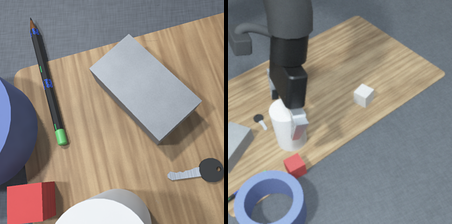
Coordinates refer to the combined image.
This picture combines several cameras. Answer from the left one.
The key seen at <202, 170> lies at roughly 7.9 inches from the camera.
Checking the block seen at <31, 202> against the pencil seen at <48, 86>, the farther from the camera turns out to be the pencil.
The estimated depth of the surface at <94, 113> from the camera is 9.0 inches.
